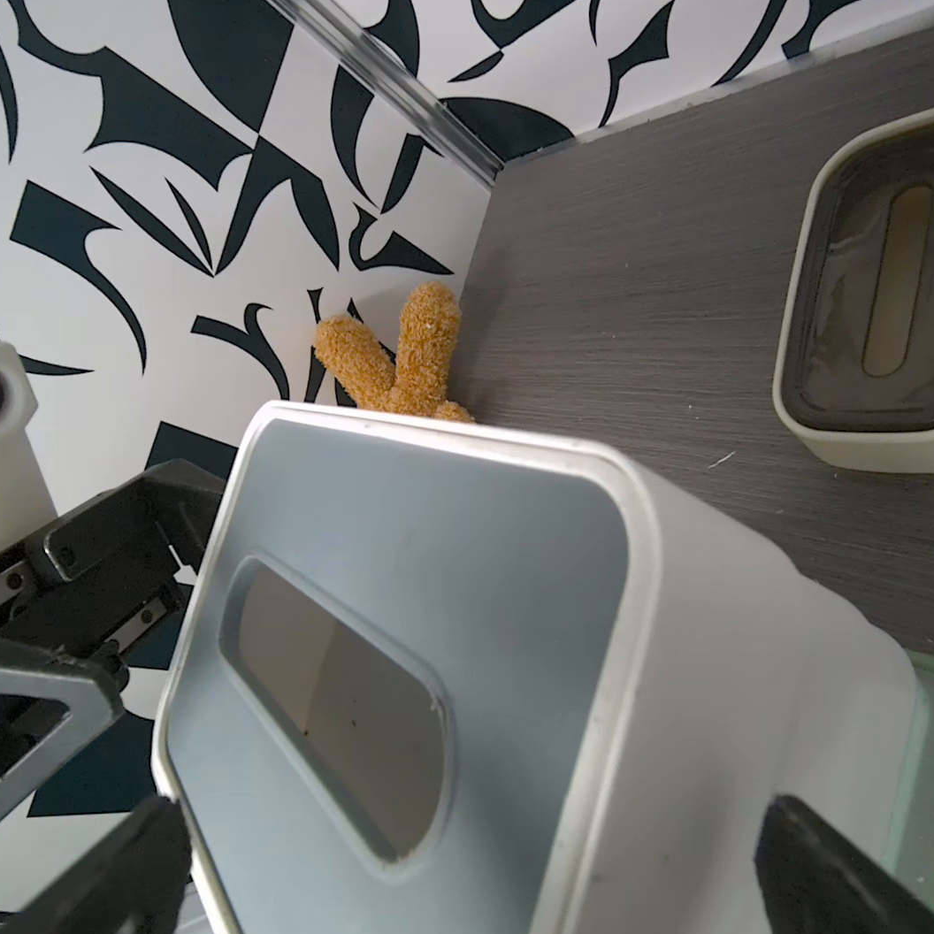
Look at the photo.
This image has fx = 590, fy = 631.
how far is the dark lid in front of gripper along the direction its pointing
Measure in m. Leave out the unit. 0.306
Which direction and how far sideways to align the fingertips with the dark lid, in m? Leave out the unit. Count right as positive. +0.249
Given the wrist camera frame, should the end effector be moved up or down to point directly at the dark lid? up
